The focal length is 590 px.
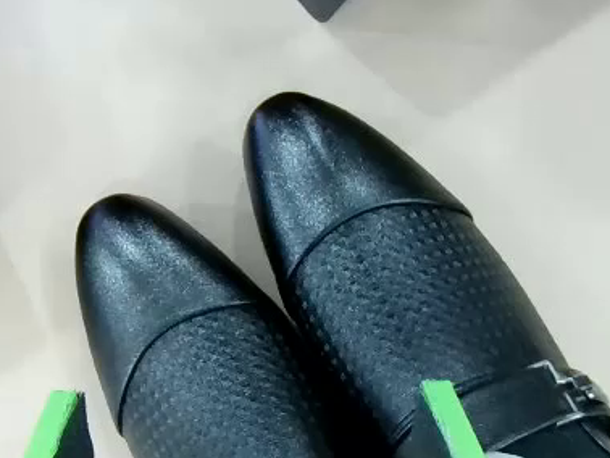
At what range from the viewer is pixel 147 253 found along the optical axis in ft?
0.708

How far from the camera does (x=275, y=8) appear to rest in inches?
10.73

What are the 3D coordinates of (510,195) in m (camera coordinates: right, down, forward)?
(0.094, -0.015, 0.257)

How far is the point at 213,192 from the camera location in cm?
26.0

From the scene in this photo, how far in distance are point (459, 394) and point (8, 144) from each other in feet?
0.777

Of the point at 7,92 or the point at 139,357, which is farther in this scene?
the point at 7,92

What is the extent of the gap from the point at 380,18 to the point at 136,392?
201 mm

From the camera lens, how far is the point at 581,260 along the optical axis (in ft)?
0.828

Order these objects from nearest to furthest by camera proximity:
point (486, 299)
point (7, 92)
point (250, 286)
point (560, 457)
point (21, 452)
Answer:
point (560, 457) < point (486, 299) < point (250, 286) < point (21, 452) < point (7, 92)

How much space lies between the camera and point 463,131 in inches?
10.31

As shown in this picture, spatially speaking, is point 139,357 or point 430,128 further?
point 430,128

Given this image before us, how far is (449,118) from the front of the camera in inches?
10.35

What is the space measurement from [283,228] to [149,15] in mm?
140

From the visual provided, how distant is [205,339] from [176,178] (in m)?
0.090

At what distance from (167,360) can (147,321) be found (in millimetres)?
17

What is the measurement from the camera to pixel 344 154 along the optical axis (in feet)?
0.719

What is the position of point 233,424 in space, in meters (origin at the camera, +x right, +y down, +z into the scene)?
(-0.023, 0.064, 0.184)

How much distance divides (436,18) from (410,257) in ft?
0.441

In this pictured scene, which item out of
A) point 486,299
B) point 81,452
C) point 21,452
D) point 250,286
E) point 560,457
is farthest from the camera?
point 21,452

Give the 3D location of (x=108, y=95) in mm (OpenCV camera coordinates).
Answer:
(-94, -65, 268)

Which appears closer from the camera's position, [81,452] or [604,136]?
[81,452]

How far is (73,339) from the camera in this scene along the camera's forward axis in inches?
9.92

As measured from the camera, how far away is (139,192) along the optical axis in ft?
0.856
